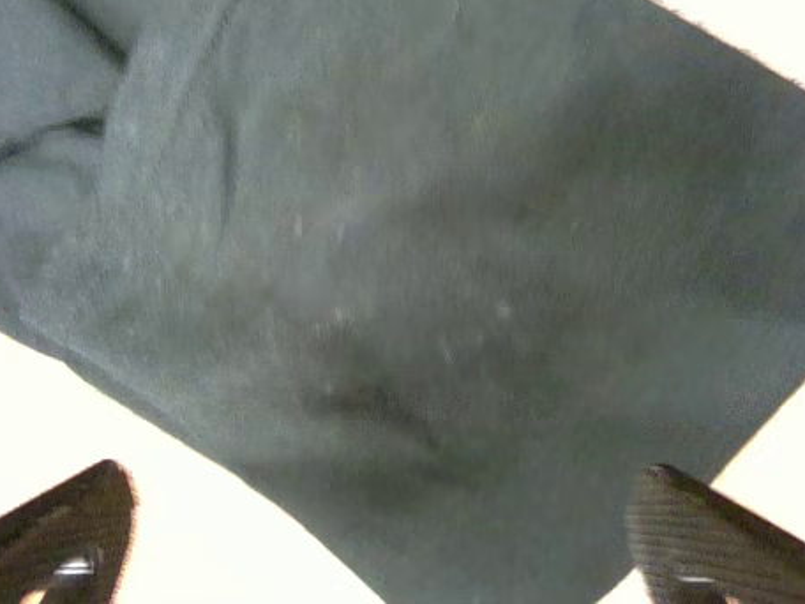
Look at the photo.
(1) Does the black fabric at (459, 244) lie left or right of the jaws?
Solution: right
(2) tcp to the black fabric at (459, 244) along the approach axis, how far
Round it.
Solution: roughly 0.09 m
